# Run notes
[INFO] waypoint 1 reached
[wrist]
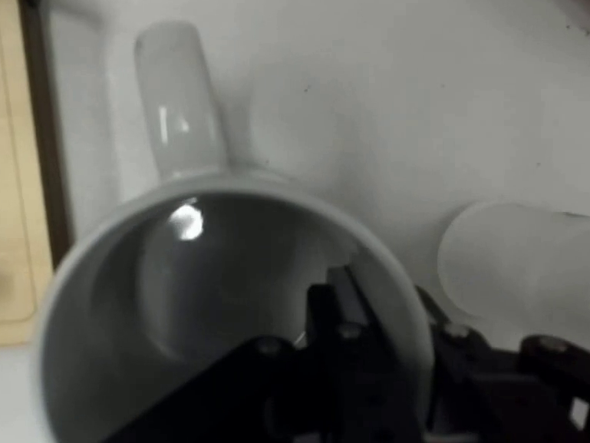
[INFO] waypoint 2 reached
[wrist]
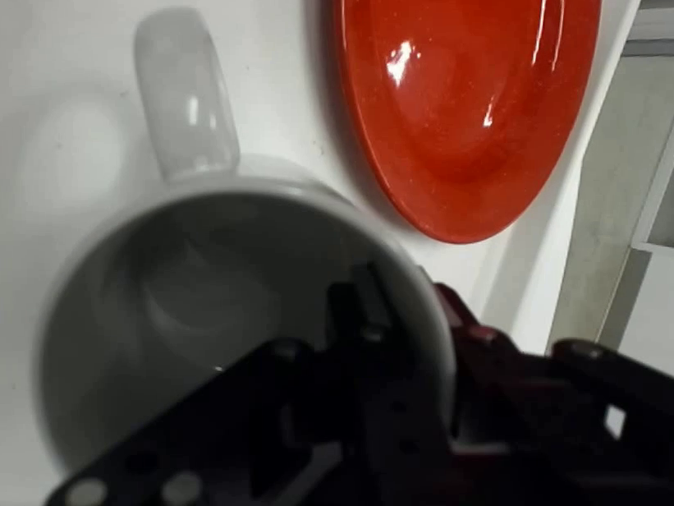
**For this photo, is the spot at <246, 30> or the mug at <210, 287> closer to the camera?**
The mug at <210, 287>

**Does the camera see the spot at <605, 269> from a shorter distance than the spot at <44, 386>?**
No

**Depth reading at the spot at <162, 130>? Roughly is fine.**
Approximately 21 centimeters

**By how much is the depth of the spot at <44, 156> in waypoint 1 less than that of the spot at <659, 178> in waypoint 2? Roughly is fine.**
311 centimeters

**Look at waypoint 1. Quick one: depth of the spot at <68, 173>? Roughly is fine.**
Approximately 19 centimeters

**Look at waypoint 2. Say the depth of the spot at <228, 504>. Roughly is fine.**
Approximately 10 centimeters

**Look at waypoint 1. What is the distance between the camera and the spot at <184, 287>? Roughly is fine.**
Approximately 19 centimeters

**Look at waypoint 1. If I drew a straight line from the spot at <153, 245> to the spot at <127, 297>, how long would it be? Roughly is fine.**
Approximately 2 centimeters

